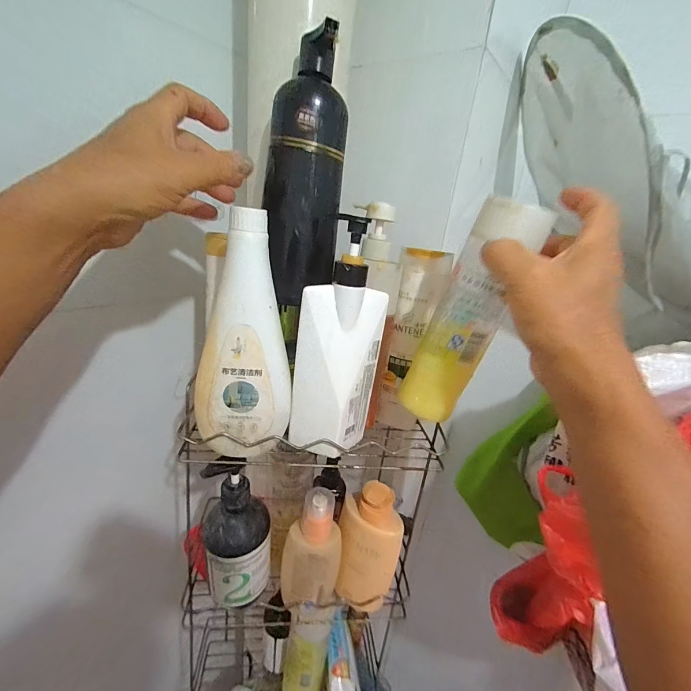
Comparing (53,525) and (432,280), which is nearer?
(432,280)

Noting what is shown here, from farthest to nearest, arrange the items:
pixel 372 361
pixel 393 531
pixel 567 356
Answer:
pixel 393 531
pixel 372 361
pixel 567 356

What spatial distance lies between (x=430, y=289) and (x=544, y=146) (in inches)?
10.03

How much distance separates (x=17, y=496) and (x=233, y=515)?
0.920ft

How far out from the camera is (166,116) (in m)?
0.247

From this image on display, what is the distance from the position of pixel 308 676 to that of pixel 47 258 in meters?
0.591

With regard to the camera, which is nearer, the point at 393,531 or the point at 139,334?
the point at 393,531

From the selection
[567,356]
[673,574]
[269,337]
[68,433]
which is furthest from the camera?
[68,433]

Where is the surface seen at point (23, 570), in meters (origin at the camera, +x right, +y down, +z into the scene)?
(-0.430, 0.300, 0.457)

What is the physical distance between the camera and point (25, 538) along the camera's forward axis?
1.466ft

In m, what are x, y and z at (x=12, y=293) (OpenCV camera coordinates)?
(-0.197, -0.031, 0.203)

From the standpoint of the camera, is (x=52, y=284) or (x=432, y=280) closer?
(x=52, y=284)

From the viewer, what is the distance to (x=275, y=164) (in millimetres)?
321

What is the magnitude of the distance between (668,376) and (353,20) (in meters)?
0.490

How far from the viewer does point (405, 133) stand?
0.446 meters

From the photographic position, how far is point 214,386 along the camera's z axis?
306 mm

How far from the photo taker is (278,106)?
0.314m

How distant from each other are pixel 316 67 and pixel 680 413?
50.9 cm

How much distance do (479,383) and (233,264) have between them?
595mm

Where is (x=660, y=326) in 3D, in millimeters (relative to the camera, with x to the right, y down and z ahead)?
(437, -27, 475)

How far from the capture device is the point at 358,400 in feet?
1.130

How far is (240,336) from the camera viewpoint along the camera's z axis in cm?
29.4

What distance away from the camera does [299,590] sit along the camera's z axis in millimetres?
397
